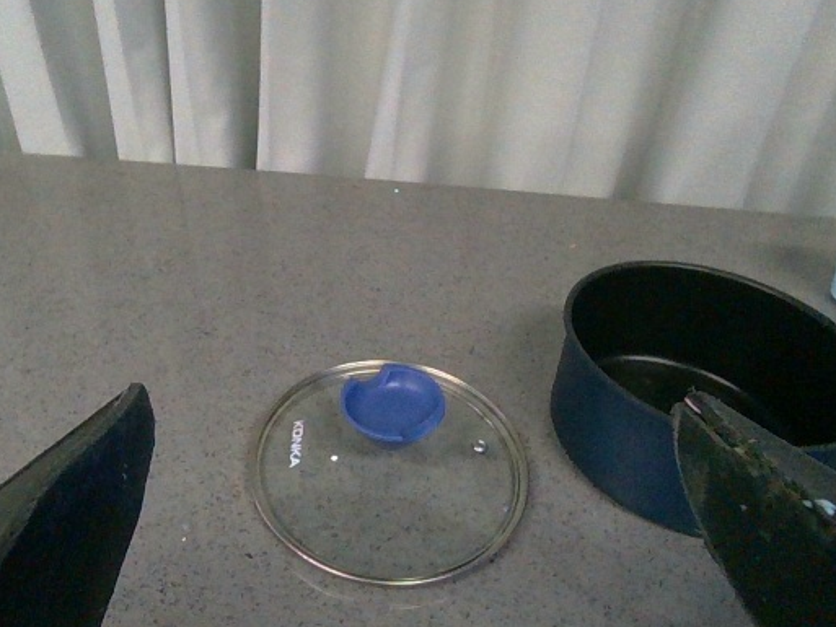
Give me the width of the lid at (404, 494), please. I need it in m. My estimate is 0.165m.
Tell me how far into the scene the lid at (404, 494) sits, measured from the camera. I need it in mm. 381mm, roughly.
